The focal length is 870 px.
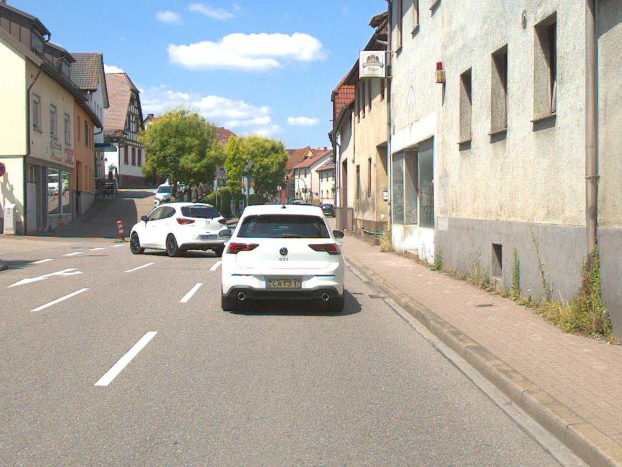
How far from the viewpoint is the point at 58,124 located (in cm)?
4314

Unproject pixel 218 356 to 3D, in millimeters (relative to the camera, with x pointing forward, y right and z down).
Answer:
(8529, -905, 1143)

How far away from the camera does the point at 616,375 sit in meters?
6.84

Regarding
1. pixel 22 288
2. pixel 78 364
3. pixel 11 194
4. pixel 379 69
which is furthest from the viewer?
pixel 11 194

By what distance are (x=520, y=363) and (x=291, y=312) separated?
15.9 feet

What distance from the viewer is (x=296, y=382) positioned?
24.0 ft

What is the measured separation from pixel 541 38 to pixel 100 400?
24.4ft

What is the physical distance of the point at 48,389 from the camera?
22.6 ft

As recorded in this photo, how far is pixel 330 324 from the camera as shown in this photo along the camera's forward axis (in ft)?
36.2

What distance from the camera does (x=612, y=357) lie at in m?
7.53

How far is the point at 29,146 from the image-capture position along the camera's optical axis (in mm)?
35867

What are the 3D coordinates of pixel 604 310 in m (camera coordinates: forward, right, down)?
(8.67, 2.92, 0.73)

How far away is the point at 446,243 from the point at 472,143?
2742 mm

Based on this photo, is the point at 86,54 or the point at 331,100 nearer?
the point at 331,100

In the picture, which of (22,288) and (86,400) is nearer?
(86,400)

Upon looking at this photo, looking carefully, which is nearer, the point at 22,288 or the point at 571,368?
the point at 571,368

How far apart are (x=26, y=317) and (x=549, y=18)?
7.54 m

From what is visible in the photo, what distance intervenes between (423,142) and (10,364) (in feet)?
41.9

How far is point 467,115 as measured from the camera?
1561cm

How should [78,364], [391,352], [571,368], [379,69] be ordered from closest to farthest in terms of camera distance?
[571,368]
[78,364]
[391,352]
[379,69]

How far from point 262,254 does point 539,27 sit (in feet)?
15.1

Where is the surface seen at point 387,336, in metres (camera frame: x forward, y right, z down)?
(9.93, 0.87, 1.12)

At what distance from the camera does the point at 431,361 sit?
330 inches
